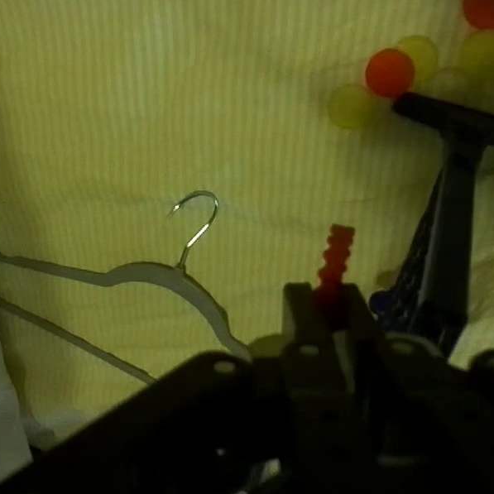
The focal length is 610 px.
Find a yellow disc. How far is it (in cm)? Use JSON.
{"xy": [350, 104], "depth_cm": 42.3}
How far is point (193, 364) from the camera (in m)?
0.12
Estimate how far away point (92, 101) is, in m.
0.47
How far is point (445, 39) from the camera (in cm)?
38.5
